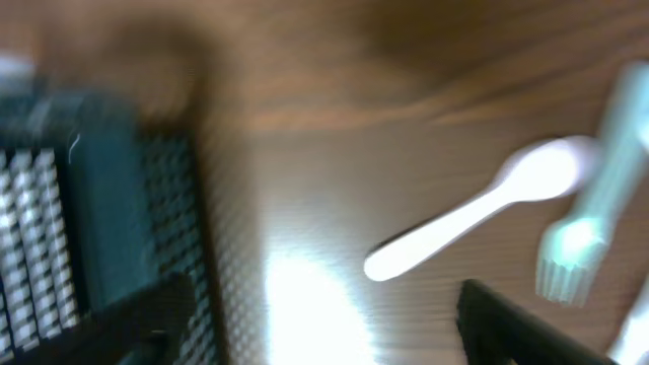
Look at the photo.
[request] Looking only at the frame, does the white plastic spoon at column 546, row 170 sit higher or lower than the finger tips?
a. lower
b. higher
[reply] b
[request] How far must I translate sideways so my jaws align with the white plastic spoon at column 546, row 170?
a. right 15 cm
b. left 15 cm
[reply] a
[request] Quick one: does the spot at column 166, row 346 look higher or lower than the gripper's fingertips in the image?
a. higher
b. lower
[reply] b
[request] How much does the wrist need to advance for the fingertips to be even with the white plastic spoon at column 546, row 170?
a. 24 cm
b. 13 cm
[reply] b
